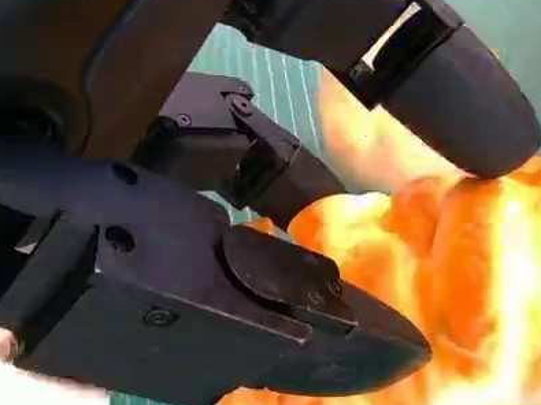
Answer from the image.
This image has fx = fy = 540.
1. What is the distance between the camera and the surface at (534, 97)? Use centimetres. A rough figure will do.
24
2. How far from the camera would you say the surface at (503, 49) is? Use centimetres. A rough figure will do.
26
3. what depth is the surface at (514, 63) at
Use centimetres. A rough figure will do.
25
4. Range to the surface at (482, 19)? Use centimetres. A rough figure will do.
28
